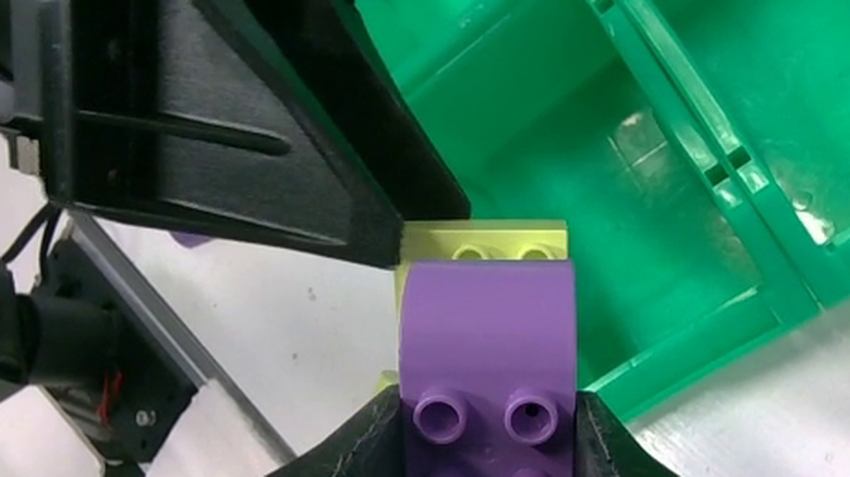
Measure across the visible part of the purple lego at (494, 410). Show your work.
Actual size ≈ 3.1 cm
Edge pixels: (402, 410), (574, 410)
Apparent size = 574 - 402 = 172 px
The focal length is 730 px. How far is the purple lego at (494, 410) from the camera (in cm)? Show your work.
Distance = focal length * actual size / apparent size = 730 * 3.1 / 172 = 13.2 cm
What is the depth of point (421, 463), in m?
0.13
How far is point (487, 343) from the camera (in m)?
0.13
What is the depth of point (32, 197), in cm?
59.9
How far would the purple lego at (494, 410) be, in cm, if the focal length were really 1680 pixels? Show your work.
Distance = focal length * actual size / apparent size = 1680 * 3.1 / 172 = 30.3 cm
